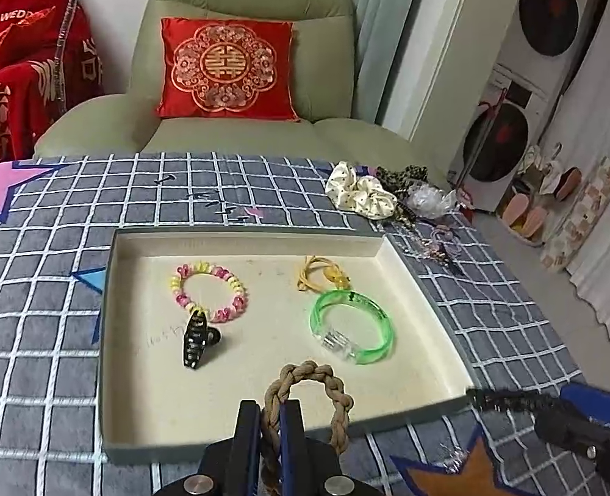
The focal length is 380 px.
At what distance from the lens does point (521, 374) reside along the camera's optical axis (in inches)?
13.80

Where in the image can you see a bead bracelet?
(209,290)

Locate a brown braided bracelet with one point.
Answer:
(331, 385)

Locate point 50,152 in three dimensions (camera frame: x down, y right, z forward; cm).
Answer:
(-22.0, -50.7, 62.8)

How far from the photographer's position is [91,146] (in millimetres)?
659

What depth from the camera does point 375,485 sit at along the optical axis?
221 mm

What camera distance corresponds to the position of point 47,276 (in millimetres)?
290

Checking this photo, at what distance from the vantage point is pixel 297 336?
30.9 centimetres

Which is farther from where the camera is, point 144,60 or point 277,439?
point 144,60

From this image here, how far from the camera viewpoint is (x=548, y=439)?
14.9 cm

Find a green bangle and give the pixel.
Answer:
(353, 326)

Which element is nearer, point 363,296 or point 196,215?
point 363,296

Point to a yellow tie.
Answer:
[322,275]

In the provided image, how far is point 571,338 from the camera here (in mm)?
1499

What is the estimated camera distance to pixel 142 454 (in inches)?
7.08

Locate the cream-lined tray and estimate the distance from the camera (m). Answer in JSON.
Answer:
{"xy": [218, 394], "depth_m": 0.247}

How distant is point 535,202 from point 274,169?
2061 mm

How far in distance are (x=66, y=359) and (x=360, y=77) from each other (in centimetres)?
136.9

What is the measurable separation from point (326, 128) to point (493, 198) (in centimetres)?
140.9

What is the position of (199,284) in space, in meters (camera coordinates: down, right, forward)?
(0.032, -0.095, 0.328)

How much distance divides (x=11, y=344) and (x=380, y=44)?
1.433 metres

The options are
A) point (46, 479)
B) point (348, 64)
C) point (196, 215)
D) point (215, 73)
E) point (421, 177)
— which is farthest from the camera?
point (348, 64)
